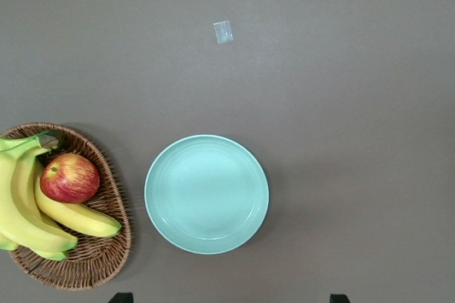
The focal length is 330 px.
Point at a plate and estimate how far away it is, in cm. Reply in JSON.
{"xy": [206, 185], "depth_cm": 54.6}
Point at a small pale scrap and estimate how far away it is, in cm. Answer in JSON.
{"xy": [223, 31], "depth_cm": 49.9}
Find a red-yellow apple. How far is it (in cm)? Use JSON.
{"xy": [69, 180], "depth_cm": 46.5}
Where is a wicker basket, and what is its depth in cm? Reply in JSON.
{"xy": [94, 262], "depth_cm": 56.6}
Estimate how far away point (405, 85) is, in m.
0.52
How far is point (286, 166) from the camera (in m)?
0.55
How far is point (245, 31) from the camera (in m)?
0.50
